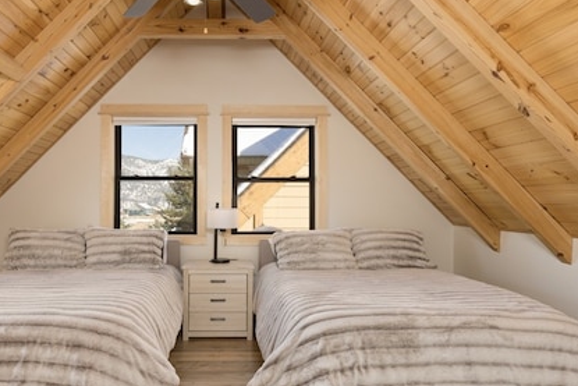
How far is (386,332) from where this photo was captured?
2.10m

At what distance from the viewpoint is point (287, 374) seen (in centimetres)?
206

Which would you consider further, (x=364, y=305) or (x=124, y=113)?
(x=124, y=113)

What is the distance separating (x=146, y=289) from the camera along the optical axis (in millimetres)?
2739

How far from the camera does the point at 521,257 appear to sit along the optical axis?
3465mm

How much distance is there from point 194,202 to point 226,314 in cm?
109

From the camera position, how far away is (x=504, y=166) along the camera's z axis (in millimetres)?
2937

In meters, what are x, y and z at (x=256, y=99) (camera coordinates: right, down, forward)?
(-0.29, -0.81, 4.23)

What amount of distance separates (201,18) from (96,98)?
1132 mm

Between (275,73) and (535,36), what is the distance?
2.56 meters

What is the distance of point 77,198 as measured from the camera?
406cm

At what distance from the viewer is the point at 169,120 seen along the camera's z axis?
417 cm

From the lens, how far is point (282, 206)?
440cm

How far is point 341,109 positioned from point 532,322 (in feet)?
8.27

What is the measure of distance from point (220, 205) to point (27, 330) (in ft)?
7.78

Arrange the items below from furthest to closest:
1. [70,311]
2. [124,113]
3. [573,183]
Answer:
[124,113] → [573,183] → [70,311]

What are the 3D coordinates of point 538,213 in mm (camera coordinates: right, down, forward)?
(1464, 126, 2984)

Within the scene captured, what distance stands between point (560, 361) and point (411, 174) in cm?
229

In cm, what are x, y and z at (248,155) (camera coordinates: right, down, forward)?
(-37, -34, 435)

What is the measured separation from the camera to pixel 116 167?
13.8 feet

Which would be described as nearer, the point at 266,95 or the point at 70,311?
the point at 70,311

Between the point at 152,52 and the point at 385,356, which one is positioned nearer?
the point at 385,356

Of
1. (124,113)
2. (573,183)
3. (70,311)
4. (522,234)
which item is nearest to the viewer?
(70,311)
